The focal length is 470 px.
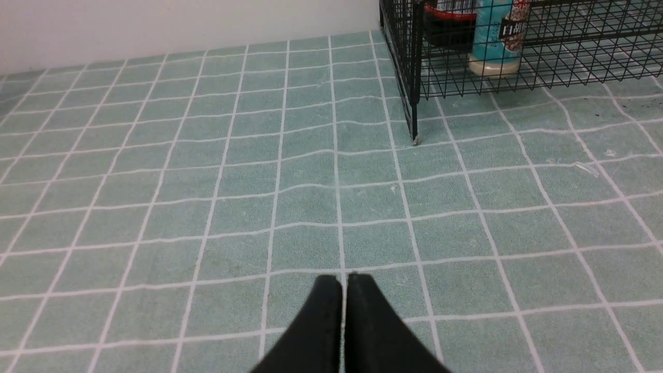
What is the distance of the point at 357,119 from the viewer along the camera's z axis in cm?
42.0

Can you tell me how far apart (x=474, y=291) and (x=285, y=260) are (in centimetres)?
11.9

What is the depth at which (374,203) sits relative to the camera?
338mm

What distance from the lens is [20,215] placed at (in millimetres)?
364

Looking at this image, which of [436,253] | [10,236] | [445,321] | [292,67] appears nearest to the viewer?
[445,321]

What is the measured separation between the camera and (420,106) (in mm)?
427

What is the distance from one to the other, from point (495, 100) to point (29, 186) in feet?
1.33

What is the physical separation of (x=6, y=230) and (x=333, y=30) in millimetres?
388

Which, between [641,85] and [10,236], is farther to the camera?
[641,85]

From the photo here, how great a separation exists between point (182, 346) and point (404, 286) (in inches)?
5.25

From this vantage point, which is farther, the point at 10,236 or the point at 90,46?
the point at 90,46

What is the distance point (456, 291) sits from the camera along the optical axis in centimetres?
27.7

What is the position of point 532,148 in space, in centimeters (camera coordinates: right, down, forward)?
(15.5, -3.4, 36.6)

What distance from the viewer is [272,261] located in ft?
1.00

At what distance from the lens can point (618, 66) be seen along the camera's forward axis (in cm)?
44.1

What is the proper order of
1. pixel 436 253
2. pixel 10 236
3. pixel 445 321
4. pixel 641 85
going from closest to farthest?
pixel 445 321
pixel 436 253
pixel 10 236
pixel 641 85

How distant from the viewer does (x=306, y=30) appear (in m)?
0.56

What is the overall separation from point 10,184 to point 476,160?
0.39m

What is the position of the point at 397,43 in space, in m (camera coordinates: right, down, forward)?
(0.059, -0.138, 0.434)

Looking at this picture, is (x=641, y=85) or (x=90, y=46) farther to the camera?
(x=90, y=46)

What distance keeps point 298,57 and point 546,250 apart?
0.34 meters

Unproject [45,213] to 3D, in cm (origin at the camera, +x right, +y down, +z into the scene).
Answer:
(-22.3, 1.6, 36.3)

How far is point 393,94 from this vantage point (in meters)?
0.45
